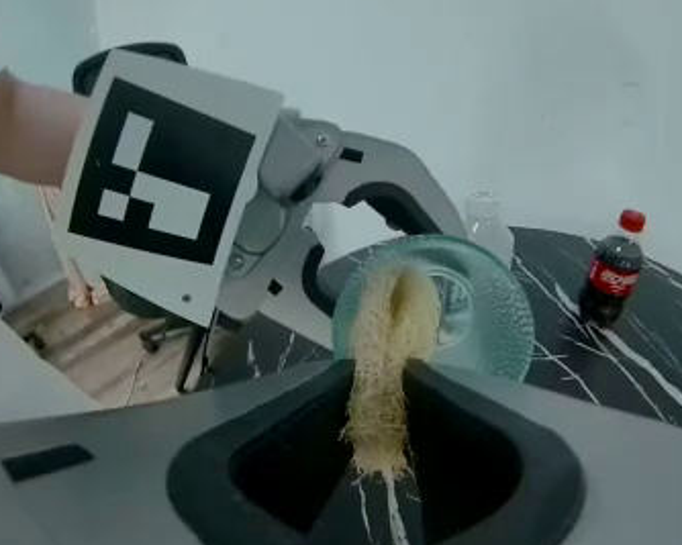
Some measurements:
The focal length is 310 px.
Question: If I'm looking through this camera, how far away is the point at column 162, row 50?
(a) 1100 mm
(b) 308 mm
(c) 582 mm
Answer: c

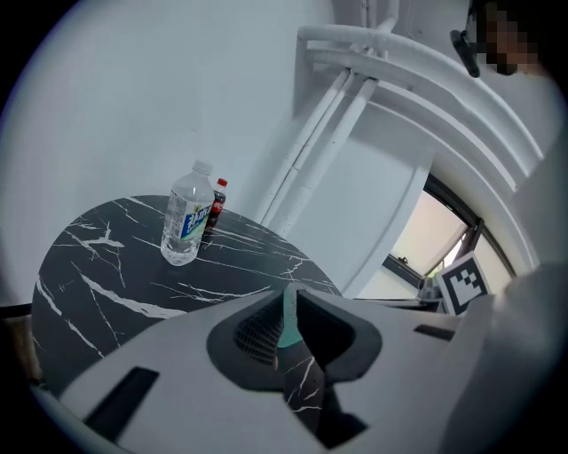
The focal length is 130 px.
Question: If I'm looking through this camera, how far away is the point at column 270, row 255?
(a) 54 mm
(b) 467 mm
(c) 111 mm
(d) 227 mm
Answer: b

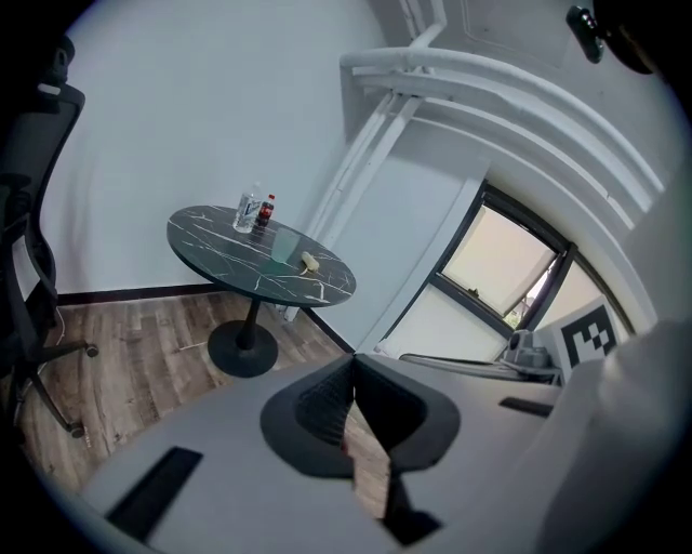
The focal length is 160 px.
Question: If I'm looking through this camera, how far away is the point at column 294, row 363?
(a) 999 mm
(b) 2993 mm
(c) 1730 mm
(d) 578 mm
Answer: a

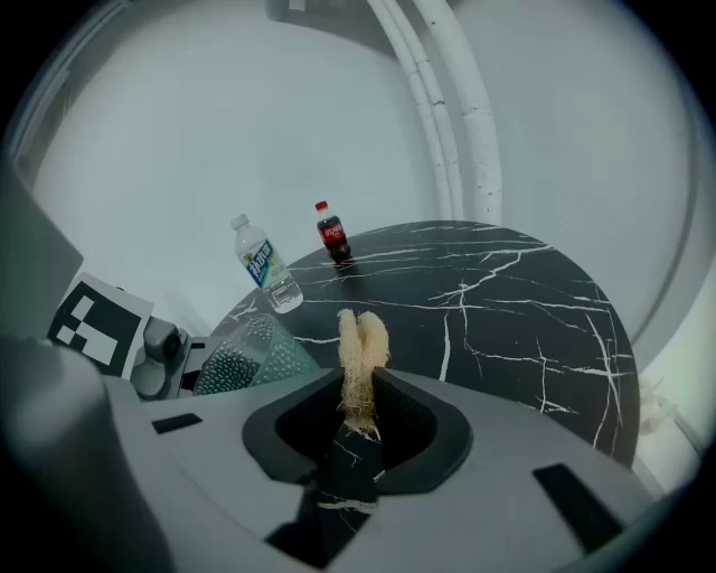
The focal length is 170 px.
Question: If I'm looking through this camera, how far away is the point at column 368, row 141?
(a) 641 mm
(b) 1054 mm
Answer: a

